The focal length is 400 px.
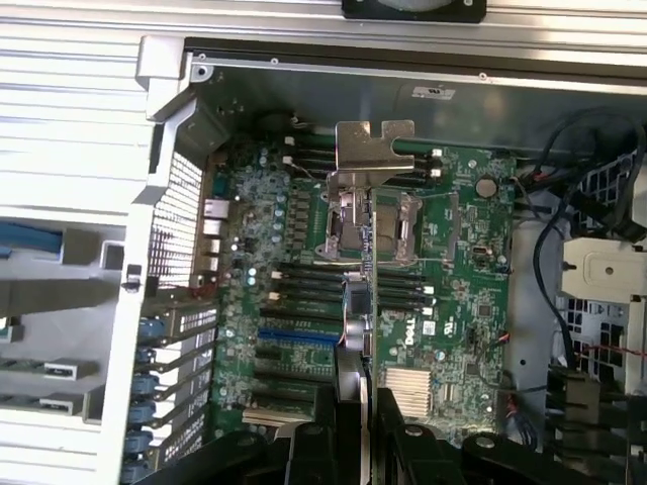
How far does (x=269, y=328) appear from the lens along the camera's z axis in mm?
398

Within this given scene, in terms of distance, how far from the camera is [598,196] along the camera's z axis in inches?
13.95

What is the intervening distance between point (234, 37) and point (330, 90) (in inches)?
8.78

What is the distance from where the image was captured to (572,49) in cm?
42.1

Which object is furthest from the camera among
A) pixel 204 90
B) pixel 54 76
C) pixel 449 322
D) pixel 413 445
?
pixel 54 76

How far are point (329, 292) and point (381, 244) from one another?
2.80 inches

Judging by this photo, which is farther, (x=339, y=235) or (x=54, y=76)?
(x=54, y=76)

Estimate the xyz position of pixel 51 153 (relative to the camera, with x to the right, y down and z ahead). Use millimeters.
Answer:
(-315, -109, 457)

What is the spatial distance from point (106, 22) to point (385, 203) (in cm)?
39.6

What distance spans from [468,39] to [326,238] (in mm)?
271

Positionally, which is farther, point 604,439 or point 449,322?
point 449,322

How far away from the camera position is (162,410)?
11.71 inches

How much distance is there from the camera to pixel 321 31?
446 mm

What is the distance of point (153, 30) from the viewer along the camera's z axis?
0.464m

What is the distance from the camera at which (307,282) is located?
1.309 ft

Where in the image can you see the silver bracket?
[374,151]

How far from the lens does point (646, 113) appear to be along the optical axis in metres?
0.281

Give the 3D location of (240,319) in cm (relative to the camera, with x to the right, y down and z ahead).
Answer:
(-8.4, 7.4, 40.4)
